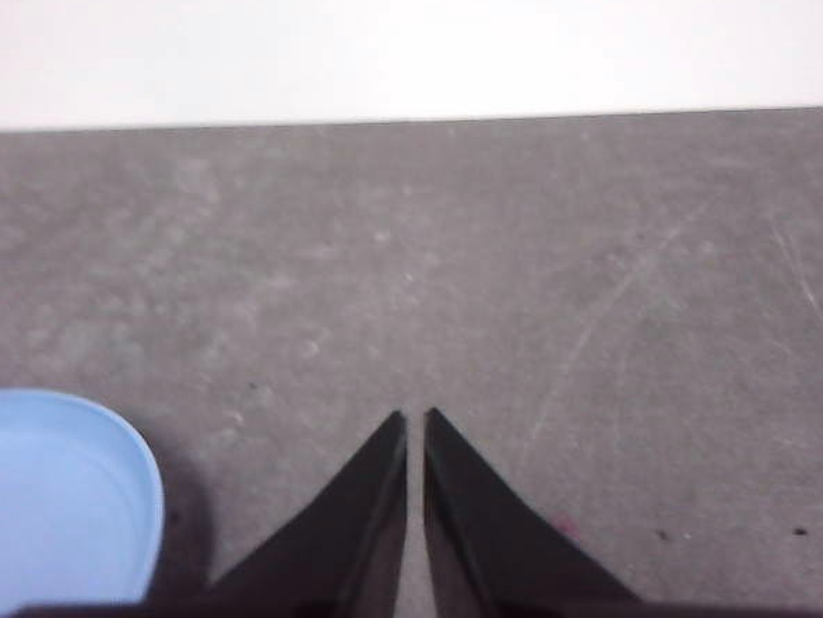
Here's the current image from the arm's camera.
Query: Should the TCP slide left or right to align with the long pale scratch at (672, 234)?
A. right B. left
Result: A
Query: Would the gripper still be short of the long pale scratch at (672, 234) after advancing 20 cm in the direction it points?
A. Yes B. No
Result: A
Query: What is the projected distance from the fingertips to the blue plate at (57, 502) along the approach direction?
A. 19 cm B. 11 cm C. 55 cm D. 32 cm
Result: B
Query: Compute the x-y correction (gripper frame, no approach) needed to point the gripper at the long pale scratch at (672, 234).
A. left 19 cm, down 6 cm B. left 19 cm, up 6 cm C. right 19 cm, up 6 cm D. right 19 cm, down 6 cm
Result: D
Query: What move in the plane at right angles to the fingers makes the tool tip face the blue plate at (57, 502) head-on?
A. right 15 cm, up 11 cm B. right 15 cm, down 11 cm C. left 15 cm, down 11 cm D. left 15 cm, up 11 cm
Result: C
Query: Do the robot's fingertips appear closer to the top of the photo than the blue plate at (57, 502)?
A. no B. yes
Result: B
